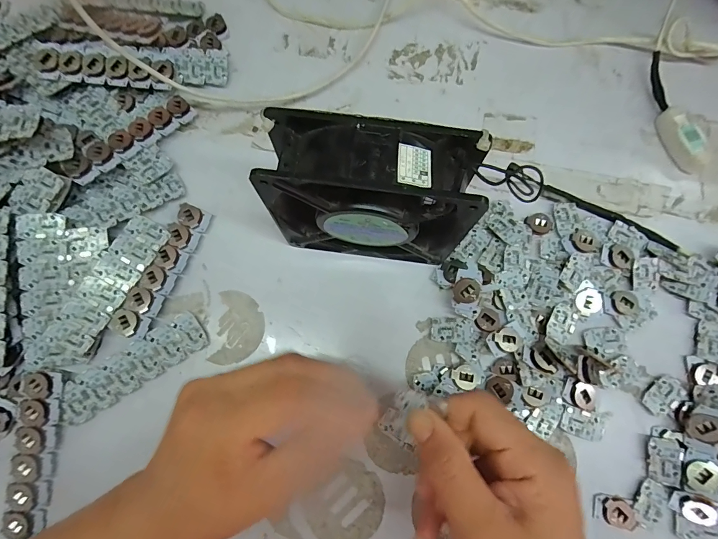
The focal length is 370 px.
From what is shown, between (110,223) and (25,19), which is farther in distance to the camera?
(25,19)

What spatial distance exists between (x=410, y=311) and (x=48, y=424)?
26.5 cm

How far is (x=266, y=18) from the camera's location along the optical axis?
346 millimetres

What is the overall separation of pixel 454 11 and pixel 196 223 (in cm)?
30.3

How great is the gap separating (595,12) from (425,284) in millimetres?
309

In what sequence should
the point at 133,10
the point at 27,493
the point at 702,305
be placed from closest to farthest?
the point at 27,493 → the point at 702,305 → the point at 133,10

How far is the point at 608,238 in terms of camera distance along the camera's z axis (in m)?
0.289

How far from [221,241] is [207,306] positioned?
0.172 feet

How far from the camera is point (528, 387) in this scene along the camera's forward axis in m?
0.258

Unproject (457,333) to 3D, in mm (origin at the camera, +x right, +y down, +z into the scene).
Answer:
(72, 47, 273)

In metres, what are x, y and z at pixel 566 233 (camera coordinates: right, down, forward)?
(0.162, -0.028, 0.292)

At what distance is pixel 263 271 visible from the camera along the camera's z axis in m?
0.291

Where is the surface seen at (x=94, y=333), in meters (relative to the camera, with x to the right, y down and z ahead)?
(-0.189, 0.046, 0.265)

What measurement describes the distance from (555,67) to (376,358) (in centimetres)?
30.2

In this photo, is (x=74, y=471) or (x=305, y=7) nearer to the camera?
(x=74, y=471)

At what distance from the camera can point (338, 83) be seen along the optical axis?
1.081ft

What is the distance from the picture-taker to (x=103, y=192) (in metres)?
0.297

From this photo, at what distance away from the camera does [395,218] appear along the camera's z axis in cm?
21.5

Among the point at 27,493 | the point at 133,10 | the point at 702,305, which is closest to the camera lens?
the point at 27,493

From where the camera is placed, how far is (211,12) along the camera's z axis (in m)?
0.345

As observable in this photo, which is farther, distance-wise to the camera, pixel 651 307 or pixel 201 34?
pixel 201 34

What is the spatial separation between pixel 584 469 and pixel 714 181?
0.842 ft

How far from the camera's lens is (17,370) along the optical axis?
0.862ft
